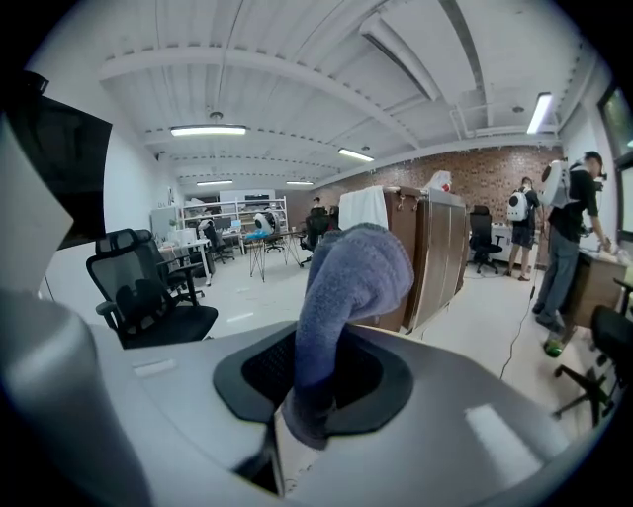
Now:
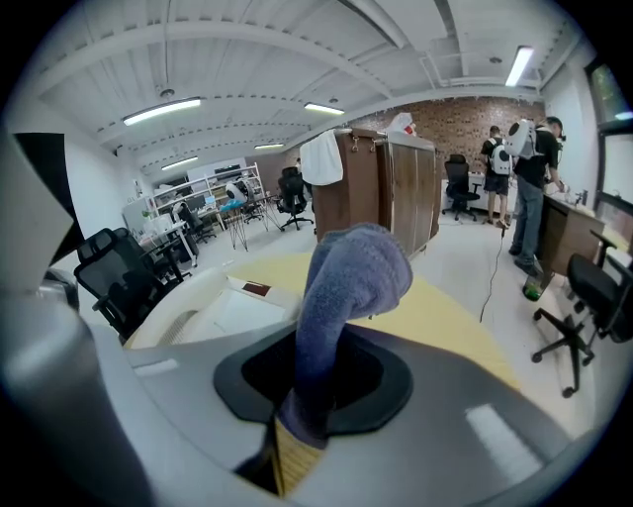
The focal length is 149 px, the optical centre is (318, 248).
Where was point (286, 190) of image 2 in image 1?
[311, 228]
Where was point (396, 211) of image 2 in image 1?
[428, 268]
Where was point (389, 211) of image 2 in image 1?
[422, 268]
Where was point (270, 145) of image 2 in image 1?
[301, 182]
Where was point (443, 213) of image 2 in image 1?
[466, 266]
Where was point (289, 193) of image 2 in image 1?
[314, 232]
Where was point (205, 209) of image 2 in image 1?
[229, 231]
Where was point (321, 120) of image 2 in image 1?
[352, 165]
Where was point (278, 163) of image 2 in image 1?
[305, 200]
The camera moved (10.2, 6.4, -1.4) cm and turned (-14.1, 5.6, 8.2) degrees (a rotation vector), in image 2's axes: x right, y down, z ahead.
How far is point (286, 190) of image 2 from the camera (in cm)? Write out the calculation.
Match in image 1: (311, 228)
Lens distortion: small
With the camera's turn undone = (311, 228) rotated by (14.1, -5.6, -8.2) degrees = (290, 191)
Parallax in x = 290 - 286 = 4 px, too small to triangulate
Depth by eye: about 247.6 cm
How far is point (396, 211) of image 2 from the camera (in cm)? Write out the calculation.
Match in image 1: (428, 268)
Lens distortion: too large to triangulate
Depth by eye: about 81.7 cm
